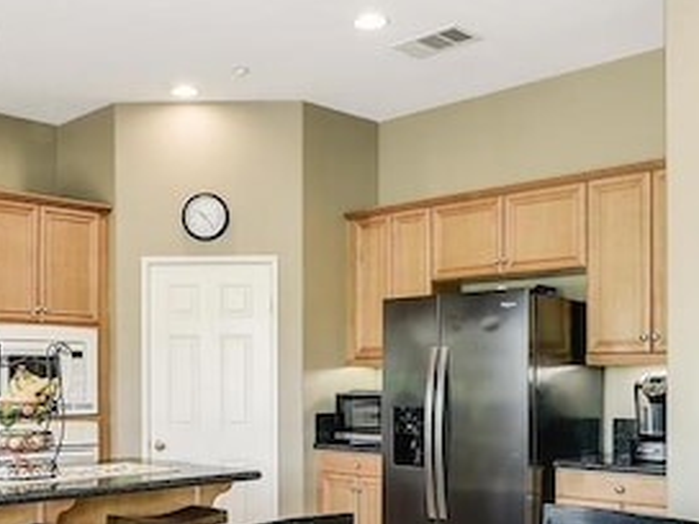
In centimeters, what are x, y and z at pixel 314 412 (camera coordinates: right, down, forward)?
(-22, 93, 567)

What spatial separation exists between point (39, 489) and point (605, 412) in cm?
326

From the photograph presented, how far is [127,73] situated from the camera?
526 cm

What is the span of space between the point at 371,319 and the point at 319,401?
2.00 ft

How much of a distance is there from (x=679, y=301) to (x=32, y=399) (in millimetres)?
2531

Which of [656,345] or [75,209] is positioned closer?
[656,345]

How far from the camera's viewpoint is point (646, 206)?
483cm

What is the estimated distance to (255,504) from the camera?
17.9 feet

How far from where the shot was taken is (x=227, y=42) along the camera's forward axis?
4.87 metres

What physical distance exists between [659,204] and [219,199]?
249cm

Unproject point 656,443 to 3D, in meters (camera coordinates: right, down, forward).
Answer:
(1.49, 0.90, 4.63)

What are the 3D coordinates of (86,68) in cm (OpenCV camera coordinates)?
(-145, -104, 517)

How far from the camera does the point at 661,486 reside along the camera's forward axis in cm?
423

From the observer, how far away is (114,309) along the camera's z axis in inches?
222

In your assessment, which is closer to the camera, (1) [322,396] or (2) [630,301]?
(2) [630,301]

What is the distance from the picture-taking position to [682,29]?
3.91 m

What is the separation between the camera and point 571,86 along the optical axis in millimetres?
5505

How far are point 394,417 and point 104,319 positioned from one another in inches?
74.2

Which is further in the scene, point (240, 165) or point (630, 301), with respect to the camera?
point (240, 165)

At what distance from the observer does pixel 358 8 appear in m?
4.53

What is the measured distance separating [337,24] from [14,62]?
1.78 meters
